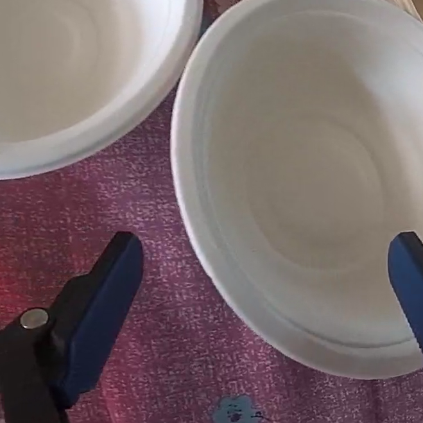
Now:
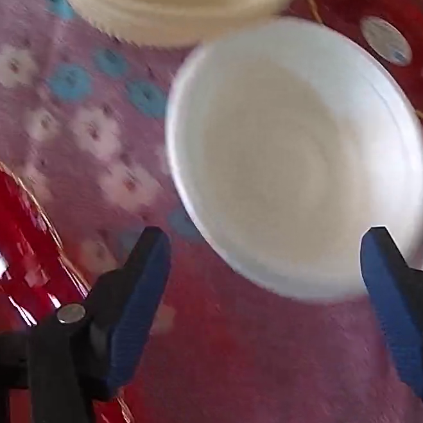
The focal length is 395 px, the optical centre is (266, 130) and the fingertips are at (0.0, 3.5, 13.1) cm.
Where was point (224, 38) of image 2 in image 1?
out of view
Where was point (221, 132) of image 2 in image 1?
out of view
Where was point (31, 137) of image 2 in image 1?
out of view
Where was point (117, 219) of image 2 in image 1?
out of view
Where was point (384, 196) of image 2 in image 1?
[149, 31]
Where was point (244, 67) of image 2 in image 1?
out of view
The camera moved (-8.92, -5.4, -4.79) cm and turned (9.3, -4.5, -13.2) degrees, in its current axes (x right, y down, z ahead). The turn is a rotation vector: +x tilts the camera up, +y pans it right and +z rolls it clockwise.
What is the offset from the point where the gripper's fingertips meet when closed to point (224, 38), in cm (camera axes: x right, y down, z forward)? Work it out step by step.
Match in image 1: out of view, so can't triangulate
Depth by eye ≈ 17.0 cm
Right of the camera = (x - centre x) · depth / focal length = (224 - 266) · 17.0 / 395 = -1.8 cm
Down from the camera = (y - centre y) · depth / focal length = (38 - 130) · 17.0 / 395 = -4.0 cm
Offset = (right, down, depth) - fingertips = (-1.8, -4.0, 17.0) - (0.0, 3.5, 13.1) = (-1.8, -7.5, 3.9) cm
Would closing now pinch that exact spot? no
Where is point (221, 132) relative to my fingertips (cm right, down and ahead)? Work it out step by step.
Match in image 1: out of view, so can't triangulate
Depth by eye ≈ 19.4 cm
Right of the camera = (x - centre x) · depth / focal length = (221 - 266) · 19.4 / 395 = -2.2 cm
Down from the camera = (y - centre y) · depth / focal length = (132 - 130) · 19.4 / 395 = 0.1 cm
Offset = (right, down, depth) - fingertips = (-2.2, 0.1, 19.4) - (0.0, 3.5, 13.1) = (-2.2, -3.4, 6.3) cm
Would closing now pinch that exact spot? no
